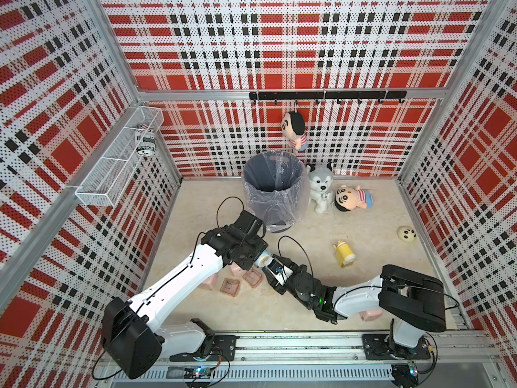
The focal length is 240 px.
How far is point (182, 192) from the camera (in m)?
1.206
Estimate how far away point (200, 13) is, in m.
0.732
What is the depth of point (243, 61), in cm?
83.6
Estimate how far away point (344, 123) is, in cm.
105.0
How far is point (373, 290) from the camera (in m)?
0.517
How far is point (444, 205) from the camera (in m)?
0.973
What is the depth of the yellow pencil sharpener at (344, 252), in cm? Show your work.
Endpoints: (340, 240), (347, 263)
Actual span ≈ 8.9 cm
Span in the image = √((347 − 340)² + (263 − 240)²) = 24 px
Distance from the camera = focal length × actual span ÷ span in the image = 240 × 8.9 ÷ 24 = 89.0 cm
